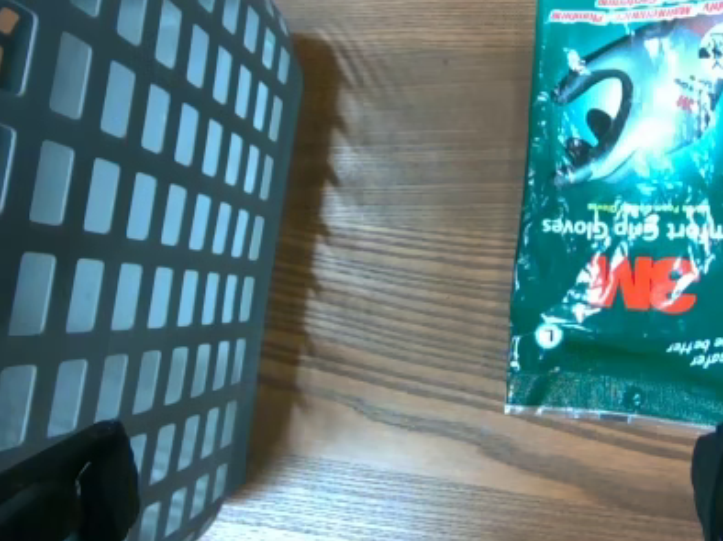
Question: Tell me the distance between the camera and the packet @ x=645, y=270.
Answer: 33.2 cm

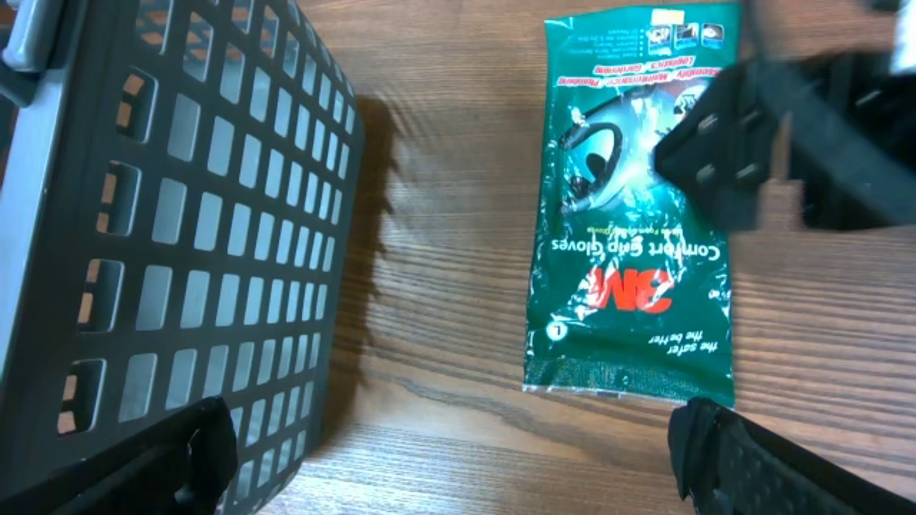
Question: Tell me the distance between the camera and the packet @ x=631, y=279.
Answer: 33.2 cm

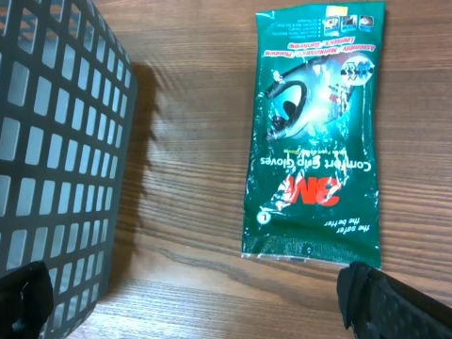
Question: Tell me the distance between the camera and the packet @ x=313, y=183.
Answer: 33.2 cm

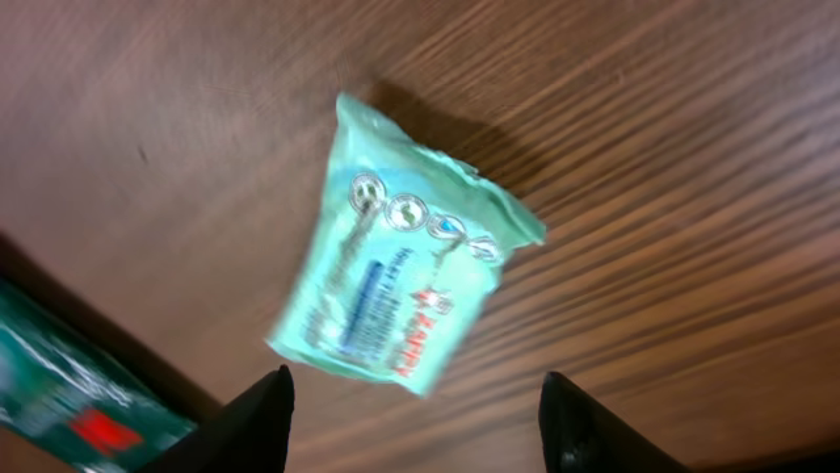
Question: Tell me the distance between the camera and the packet @ x=424, y=227.
Answer: 14.8 cm

